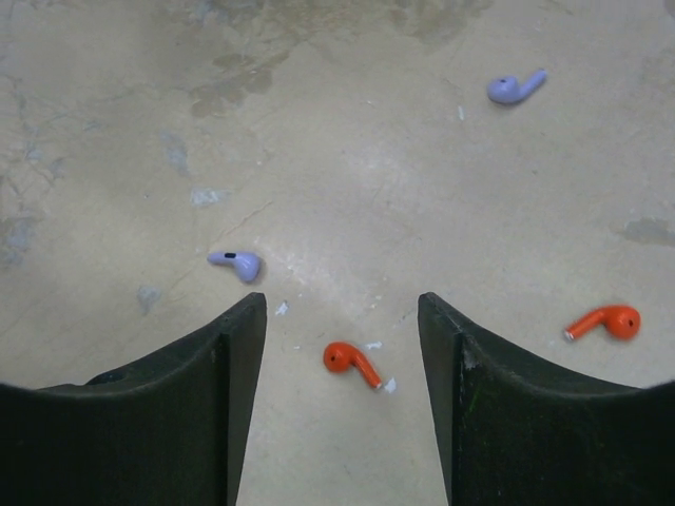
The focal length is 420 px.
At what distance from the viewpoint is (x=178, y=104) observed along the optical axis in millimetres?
274

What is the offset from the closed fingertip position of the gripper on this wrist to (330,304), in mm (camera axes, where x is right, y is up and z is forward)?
(-6, -9, 75)

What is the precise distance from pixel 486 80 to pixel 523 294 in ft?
0.41

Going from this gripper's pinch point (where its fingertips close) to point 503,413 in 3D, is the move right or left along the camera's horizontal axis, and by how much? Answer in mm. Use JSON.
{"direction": "right", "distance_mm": 27}

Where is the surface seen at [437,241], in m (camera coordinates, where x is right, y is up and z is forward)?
(0.050, 0.009, 0.222)

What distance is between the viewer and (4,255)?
0.890 feet

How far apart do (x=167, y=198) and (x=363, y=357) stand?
15.7 cm

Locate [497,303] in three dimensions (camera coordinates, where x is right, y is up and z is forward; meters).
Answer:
(0.078, -0.023, 0.210)

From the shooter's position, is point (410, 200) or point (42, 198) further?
point (42, 198)

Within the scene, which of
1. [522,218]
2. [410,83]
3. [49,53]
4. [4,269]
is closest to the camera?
[522,218]

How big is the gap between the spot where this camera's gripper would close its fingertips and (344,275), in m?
0.08

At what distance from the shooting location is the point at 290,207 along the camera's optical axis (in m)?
0.24

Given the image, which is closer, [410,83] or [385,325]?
[385,325]

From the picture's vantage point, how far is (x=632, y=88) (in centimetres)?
22.2

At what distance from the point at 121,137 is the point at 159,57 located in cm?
6.3

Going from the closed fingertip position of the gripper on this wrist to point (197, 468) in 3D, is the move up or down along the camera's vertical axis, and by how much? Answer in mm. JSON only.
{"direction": "down", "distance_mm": 25}

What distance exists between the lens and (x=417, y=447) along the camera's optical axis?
0.20m

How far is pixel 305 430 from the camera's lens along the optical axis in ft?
0.70

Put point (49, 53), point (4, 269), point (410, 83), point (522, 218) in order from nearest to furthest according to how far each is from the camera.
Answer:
point (522, 218) < point (410, 83) < point (4, 269) < point (49, 53)

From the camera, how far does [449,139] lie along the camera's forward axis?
234 millimetres

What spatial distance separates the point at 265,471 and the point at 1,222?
24.3 cm

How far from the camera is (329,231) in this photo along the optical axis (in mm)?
234

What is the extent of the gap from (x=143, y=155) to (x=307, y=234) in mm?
127

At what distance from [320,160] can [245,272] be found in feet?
0.26

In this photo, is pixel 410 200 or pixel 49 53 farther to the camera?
pixel 49 53

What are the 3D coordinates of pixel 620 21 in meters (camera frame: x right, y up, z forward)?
(0.157, 0.134, 0.232)

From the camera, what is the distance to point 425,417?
0.20 m
